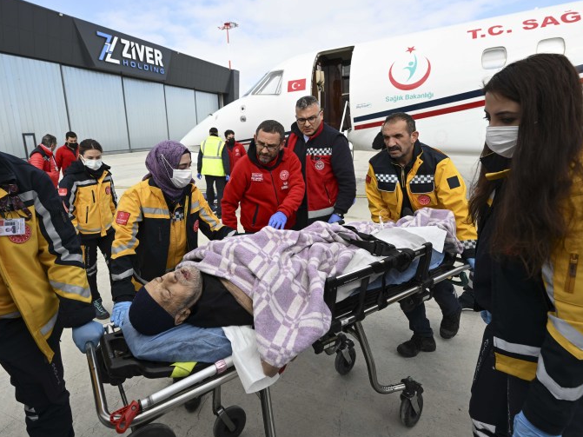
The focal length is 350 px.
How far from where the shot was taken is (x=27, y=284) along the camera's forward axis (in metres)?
1.42

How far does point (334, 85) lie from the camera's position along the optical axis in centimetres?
897

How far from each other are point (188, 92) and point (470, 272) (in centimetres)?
2828

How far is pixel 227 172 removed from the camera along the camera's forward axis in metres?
6.78

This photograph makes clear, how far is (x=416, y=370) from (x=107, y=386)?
7.26 feet

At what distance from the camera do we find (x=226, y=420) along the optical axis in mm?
1949

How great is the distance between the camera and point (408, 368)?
8.85 feet

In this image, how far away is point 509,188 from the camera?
3.82 feet

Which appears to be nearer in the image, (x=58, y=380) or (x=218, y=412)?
(x=58, y=380)

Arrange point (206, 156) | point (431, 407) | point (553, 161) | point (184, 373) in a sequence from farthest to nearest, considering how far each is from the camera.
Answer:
point (206, 156), point (431, 407), point (184, 373), point (553, 161)

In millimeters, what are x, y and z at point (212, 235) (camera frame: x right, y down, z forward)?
(-601, 123, 2578)

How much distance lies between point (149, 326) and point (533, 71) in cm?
165

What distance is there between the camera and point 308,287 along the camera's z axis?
173 cm

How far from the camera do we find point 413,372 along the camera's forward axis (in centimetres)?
267

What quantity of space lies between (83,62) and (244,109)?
15892 millimetres

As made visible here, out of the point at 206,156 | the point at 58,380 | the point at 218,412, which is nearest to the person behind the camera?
the point at 58,380

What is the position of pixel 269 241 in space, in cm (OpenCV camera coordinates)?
(-13, 13, 199)

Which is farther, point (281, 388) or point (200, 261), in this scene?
point (281, 388)

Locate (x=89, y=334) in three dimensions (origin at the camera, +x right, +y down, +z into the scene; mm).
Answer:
(-920, 522, 1535)

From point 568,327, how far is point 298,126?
2.90 meters

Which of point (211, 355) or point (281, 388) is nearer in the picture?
point (211, 355)

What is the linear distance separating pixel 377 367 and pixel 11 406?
251 centimetres

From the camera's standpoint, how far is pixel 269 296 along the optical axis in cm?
161
